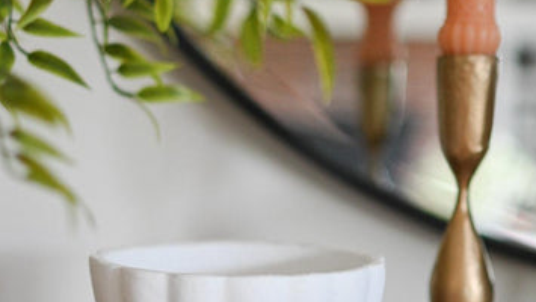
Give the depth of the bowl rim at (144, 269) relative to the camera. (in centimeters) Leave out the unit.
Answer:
70.5
